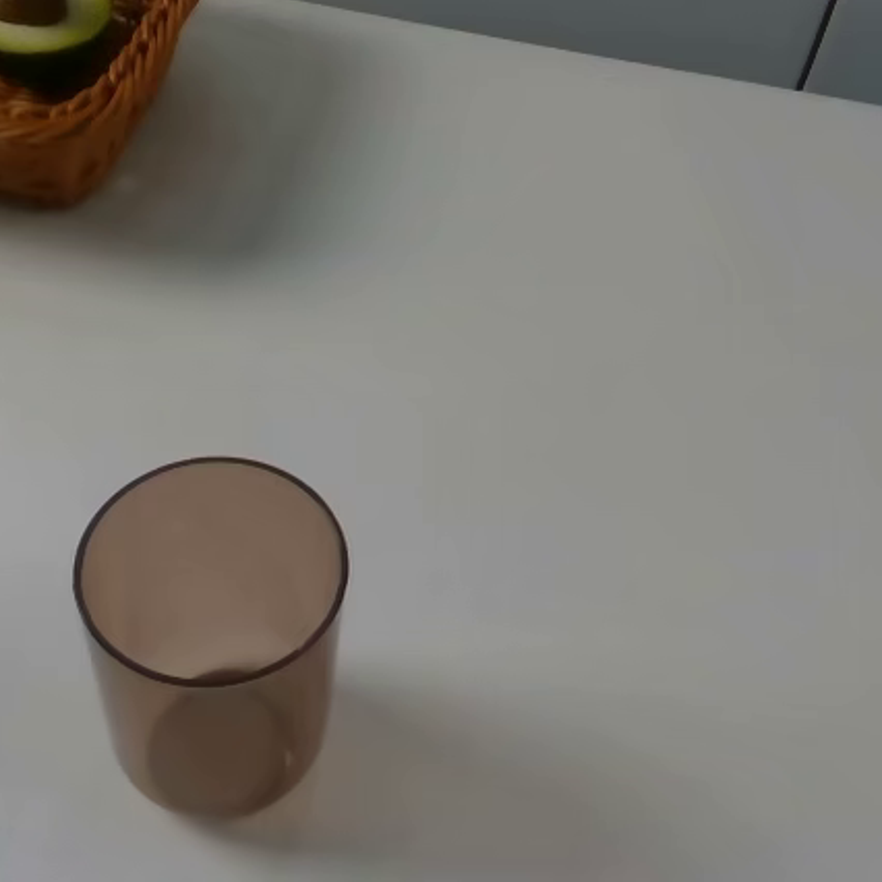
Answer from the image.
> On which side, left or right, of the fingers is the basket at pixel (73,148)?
Left.
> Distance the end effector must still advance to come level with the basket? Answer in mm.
389 millimeters.
